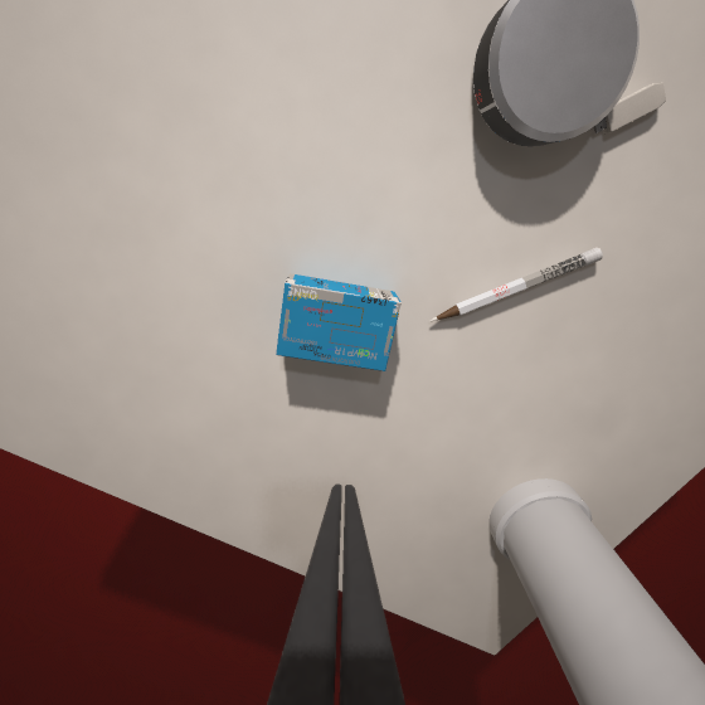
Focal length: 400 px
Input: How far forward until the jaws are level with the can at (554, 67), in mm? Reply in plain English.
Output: The fingertips would draw even with the can at (554, 67) after a forward move of 198 mm.
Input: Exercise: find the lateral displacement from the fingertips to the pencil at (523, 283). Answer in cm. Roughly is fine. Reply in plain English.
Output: The arm's lateral step to align the jaws with the pencil at (523, 283) is 13 cm right.
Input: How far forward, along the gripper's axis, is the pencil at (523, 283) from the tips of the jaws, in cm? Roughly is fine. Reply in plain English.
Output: Along where the gripper points, the separation between its tips and the pencil at (523, 283) is 23 cm.
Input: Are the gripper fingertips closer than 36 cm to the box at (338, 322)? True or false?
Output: True.
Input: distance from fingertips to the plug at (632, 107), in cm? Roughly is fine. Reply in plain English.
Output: Distance from the claw tips to the plug at (632, 107) is estimated at 31 cm.
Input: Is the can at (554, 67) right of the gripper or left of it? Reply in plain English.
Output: The side of the gripper that the can at (554, 67) is on is the right.
